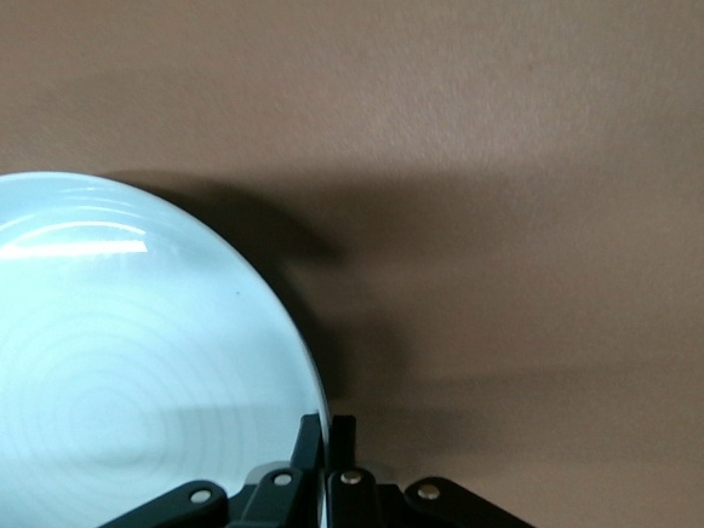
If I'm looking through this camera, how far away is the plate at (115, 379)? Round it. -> The z-distance from the camera to the plate at (115, 379) is 0.17 m.
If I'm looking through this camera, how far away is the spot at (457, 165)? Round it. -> The z-distance from the camera to the spot at (457, 165) is 0.15 m.
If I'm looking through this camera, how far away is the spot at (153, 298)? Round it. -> The z-distance from the camera to the spot at (153, 298) is 0.16 m.
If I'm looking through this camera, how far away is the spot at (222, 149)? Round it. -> The z-distance from the camera to the spot at (222, 149) is 0.16 m.
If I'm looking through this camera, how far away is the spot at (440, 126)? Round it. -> The z-distance from the camera to the spot at (440, 126) is 0.15 m.
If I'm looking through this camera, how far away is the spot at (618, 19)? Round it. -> The z-distance from the camera to the spot at (618, 19) is 0.14 m.
